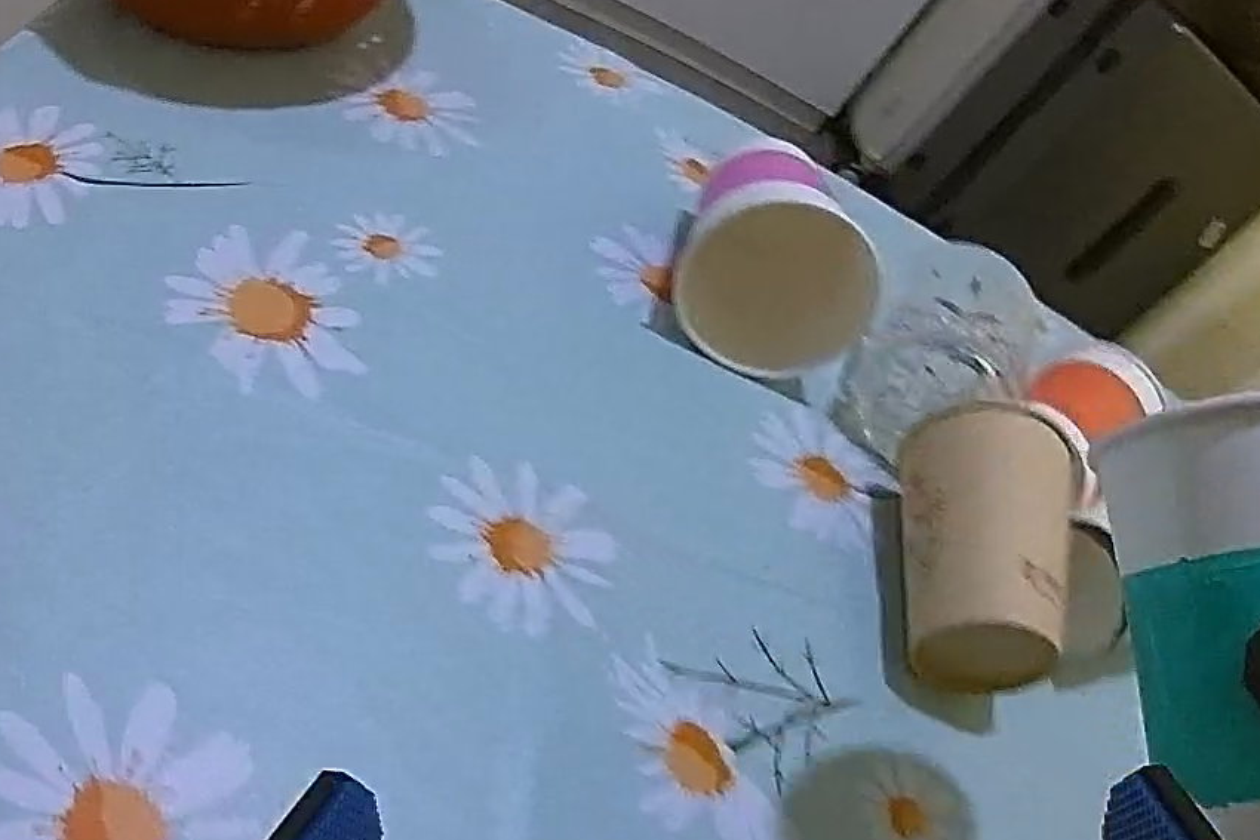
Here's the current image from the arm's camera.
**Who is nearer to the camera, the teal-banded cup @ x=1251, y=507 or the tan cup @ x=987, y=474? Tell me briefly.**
The teal-banded cup.

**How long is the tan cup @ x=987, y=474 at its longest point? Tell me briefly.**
Probably 0.101 m.

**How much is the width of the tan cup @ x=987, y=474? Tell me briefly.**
About 0.057 m across.

